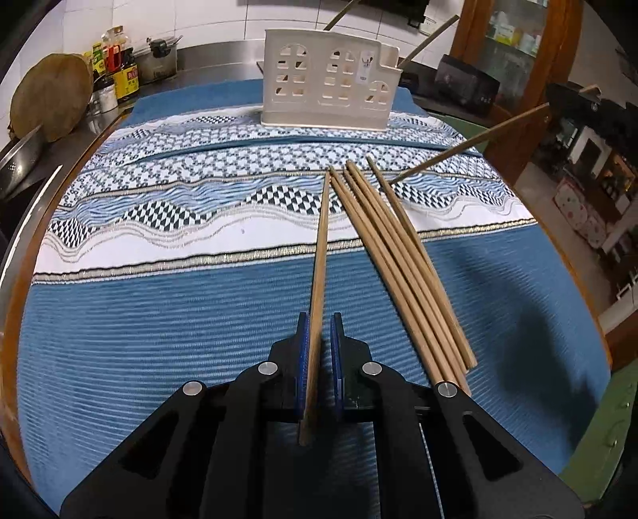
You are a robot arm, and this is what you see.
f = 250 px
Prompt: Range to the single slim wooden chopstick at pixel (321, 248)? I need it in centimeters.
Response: About 18.4 cm.

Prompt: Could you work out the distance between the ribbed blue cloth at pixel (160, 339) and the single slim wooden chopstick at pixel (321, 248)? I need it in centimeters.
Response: About 13.2 cm.

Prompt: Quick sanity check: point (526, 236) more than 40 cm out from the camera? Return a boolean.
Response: False

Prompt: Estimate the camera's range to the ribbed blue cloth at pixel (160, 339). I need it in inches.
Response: About 4.9 in.

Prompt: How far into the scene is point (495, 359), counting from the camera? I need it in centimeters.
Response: About 14.6 cm.

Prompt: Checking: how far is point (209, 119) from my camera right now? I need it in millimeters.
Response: About 314 mm.

